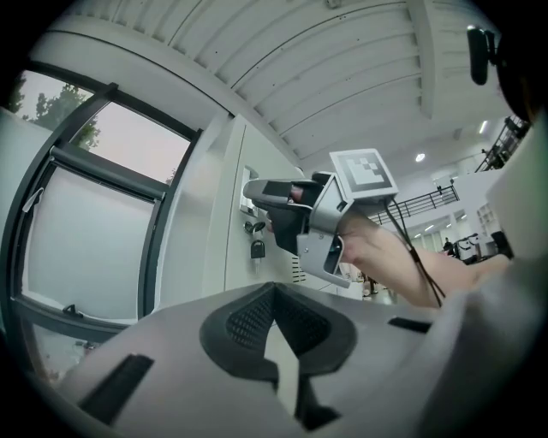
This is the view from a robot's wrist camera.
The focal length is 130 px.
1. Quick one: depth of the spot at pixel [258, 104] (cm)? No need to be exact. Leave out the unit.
106
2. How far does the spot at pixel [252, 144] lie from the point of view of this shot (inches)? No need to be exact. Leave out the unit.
12
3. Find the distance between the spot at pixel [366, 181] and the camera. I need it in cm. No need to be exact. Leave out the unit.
11
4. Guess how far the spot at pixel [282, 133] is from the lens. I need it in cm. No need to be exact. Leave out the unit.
137
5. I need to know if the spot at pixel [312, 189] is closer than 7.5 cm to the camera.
no
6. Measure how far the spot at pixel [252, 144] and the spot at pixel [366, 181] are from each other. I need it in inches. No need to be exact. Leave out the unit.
11
